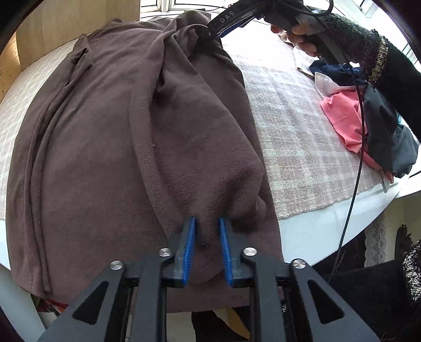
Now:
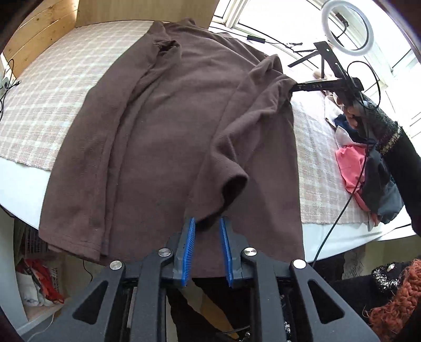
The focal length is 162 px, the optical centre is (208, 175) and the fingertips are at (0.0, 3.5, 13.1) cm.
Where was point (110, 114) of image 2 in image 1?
[24, 154]
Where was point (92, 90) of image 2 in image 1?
[18, 133]
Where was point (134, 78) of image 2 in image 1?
[45, 106]
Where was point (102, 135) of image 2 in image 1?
[21, 177]
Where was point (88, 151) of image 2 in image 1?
[16, 196]
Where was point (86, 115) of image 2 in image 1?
[13, 162]
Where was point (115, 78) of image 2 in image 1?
[31, 112]
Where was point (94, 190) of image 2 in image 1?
[24, 231]
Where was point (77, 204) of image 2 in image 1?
[20, 246]
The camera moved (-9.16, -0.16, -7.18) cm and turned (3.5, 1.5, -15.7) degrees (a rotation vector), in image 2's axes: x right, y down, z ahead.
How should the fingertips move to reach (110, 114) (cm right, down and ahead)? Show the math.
In image 1: (24, 154)
Lens distortion: too large to triangulate
Depth ~ 18.2 cm
Right of the camera ~ -13.4 cm
Down from the camera ~ -8.4 cm
From the fingertips = (right, down, depth) - fingertips = (-13.4, -8.4, 18.2) - (0.0, 3.5, 13.1) = (-13.4, -11.9, 5.1) cm
Between the fingers? no
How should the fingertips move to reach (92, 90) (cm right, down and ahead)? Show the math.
In image 1: (18, 133)
Lens distortion: too large to triangulate
Depth ~ 18.5 cm
Right of the camera ~ -18.7 cm
Down from the camera ~ -13.9 cm
From the fingertips = (right, down, depth) - fingertips = (-18.7, -13.9, 18.5) - (0.0, 3.5, 13.1) = (-18.7, -17.4, 5.4) cm
Between the fingers? no
